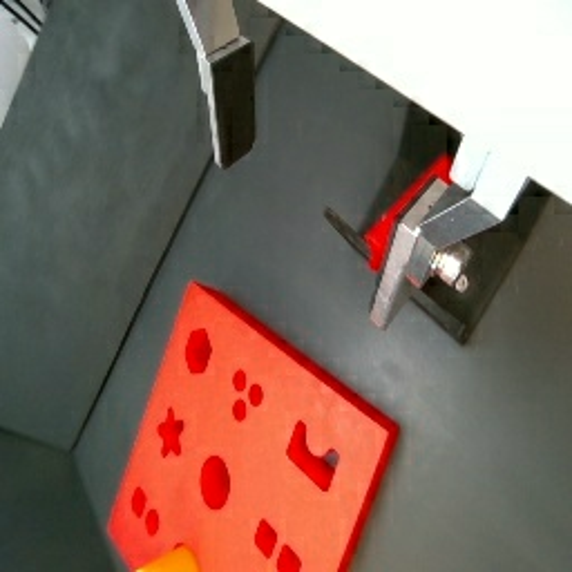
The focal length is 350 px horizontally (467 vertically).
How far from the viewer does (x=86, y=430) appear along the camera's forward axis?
50.4 centimetres

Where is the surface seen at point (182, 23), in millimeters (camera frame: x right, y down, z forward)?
(-112, -230, 401)

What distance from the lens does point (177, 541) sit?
33.7cm

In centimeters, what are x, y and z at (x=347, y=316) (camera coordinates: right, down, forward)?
(6.6, 2.0, 33.7)

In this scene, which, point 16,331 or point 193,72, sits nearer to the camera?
point 193,72

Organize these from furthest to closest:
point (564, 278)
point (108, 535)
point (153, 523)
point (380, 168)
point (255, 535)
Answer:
1. point (108, 535)
2. point (153, 523)
3. point (380, 168)
4. point (255, 535)
5. point (564, 278)

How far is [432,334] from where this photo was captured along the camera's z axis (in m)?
0.298

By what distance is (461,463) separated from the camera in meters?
0.275

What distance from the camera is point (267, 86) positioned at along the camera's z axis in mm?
425

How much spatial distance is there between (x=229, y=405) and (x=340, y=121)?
0.246m

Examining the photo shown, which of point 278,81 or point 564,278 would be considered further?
point 278,81

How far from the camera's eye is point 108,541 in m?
0.449

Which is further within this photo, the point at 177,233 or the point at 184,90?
the point at 177,233

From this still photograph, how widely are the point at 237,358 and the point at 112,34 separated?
1.020 feet

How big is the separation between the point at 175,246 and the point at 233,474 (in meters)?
0.243

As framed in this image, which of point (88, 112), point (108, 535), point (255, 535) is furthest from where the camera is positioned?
point (108, 535)

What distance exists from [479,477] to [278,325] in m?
0.204

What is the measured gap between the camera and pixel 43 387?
1.567ft

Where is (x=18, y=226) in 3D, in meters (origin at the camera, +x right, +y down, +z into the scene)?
(-0.320, -0.057, 0.425)

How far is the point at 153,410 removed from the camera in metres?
0.376

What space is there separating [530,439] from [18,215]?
0.551m

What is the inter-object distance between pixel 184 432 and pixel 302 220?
205 mm

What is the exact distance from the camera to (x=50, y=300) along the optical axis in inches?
17.80
